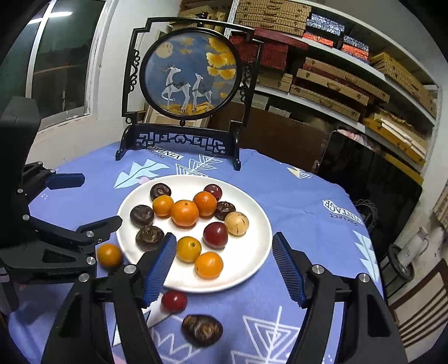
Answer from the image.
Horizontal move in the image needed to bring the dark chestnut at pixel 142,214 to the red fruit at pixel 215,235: right.
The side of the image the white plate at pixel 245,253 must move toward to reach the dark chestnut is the left.
